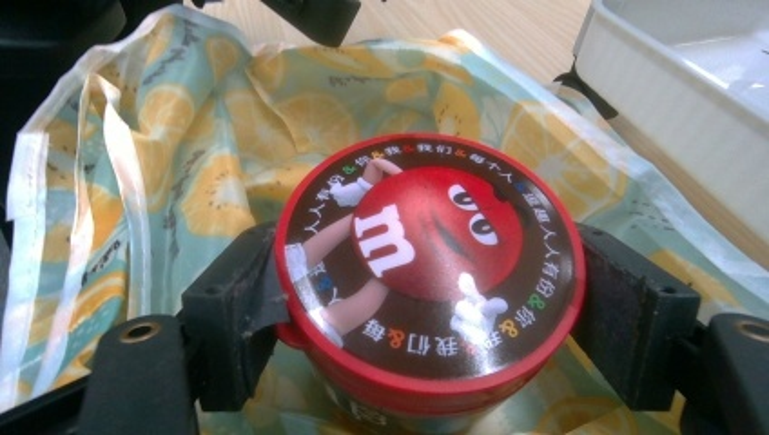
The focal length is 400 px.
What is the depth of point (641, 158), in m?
0.13
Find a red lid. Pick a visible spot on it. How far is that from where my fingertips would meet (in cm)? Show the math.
Where the fingertips would meet: at (415, 240), depth ≈ 11.2 cm
Red lid: at (428, 270), depth ≈ 6.9 cm
Forward = object depth - fingertip depth = 6.9 - 11.2 = -4.3 cm
Right of the fingertips ≈ -0.1 cm
Down from the fingertips ≈ 0.3 cm
Distance = √(forward² + right² + down²) = √((-4.3)² + (-0.1)² + 0.3²) = 4.3 cm
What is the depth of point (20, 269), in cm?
11.7
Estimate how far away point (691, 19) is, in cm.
23.3
